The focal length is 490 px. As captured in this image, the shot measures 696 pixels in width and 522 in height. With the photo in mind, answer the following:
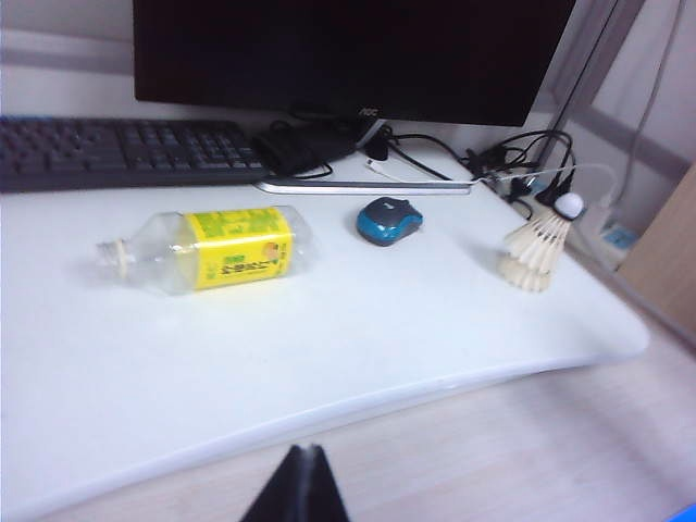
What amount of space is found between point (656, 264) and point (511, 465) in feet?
1.352

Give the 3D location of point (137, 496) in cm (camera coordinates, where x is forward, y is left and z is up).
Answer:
(34.1, 15.1, -16.1)

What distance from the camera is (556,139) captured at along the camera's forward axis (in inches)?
36.85

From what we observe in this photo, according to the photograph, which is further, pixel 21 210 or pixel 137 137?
pixel 137 137

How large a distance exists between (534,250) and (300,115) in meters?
0.365

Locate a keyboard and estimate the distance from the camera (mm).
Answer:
(121, 152), 528 mm

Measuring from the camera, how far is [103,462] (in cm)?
29.6

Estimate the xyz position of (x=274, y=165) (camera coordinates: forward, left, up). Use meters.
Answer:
(0.617, 0.103, 0.121)

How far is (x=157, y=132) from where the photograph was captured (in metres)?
0.587

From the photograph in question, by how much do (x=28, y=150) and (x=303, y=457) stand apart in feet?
1.728

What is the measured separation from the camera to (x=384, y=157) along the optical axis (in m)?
0.750

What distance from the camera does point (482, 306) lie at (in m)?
0.519

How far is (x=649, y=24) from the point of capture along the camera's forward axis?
0.807 m

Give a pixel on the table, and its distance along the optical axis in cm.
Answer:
(164, 371), 35.8 cm

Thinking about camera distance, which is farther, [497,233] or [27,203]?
[497,233]

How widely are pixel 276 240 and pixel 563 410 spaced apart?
34.0cm

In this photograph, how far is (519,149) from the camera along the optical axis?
0.921 metres

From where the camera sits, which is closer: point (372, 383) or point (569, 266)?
point (372, 383)

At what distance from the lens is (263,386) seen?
36.9 cm
